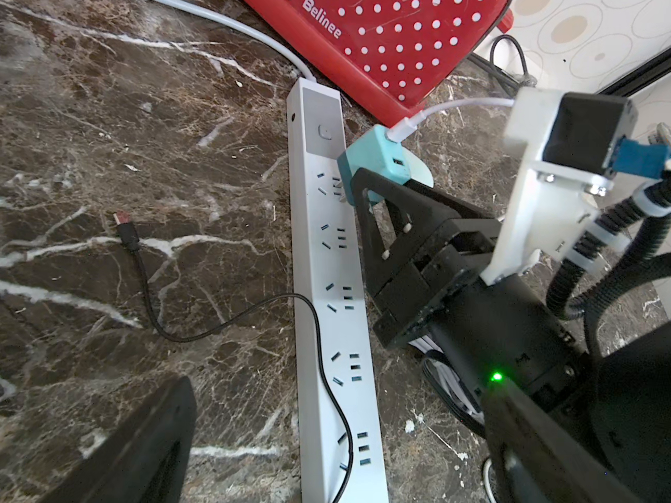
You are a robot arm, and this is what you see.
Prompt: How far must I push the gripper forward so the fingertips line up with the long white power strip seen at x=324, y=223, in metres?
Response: Around 0.163 metres.

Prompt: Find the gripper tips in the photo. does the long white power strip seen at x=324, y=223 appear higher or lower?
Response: Higher.

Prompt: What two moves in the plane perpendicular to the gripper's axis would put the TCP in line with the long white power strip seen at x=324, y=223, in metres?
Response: Left 0.008 metres and down 0.044 metres.

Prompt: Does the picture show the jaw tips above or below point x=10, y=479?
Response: Above.

